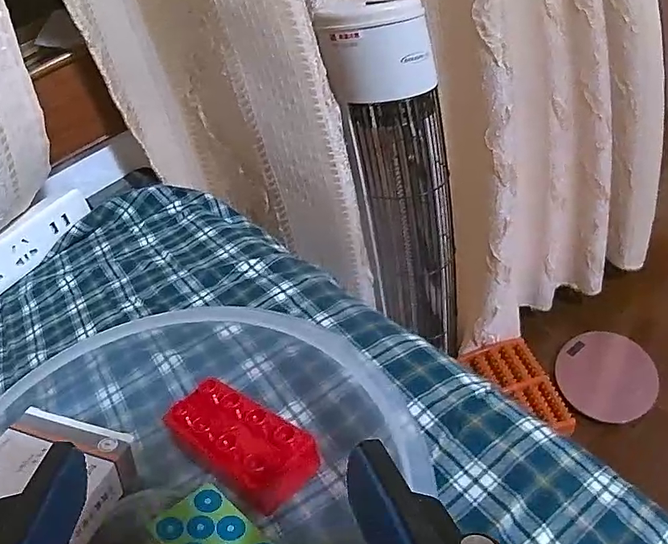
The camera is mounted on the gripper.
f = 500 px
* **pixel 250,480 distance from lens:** 166 mm
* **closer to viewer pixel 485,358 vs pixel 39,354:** Pixel 39,354
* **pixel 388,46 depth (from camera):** 451 mm
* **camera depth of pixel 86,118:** 476 mm
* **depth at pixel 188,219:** 391 mm
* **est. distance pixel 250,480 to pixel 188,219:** 270 mm
